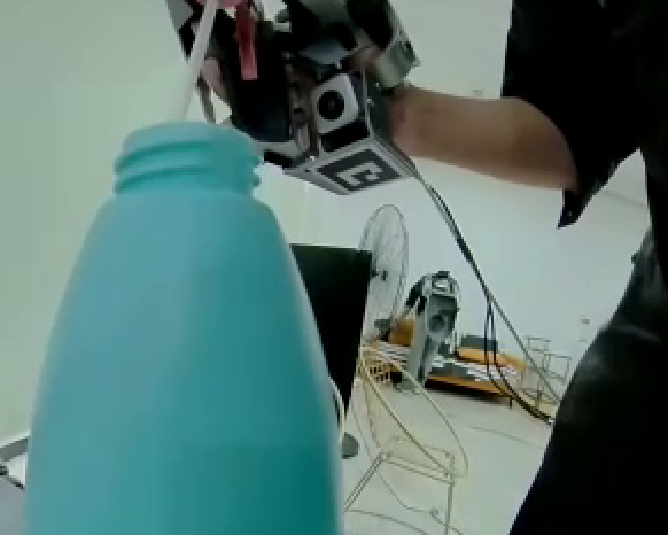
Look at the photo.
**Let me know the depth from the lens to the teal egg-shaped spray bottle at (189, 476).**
51 millimeters

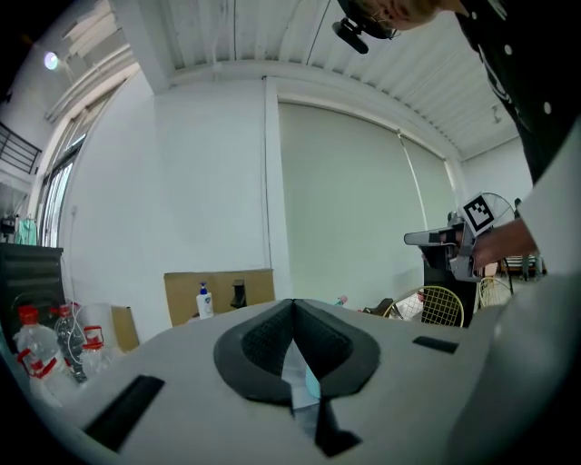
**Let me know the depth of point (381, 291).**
1044 millimeters

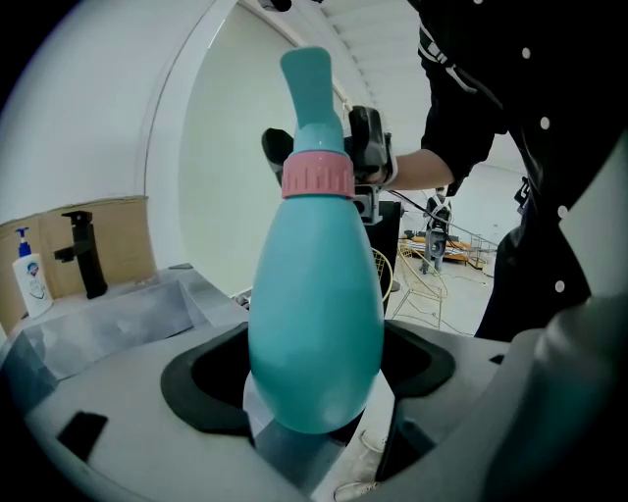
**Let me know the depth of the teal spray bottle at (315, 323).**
60 millimeters

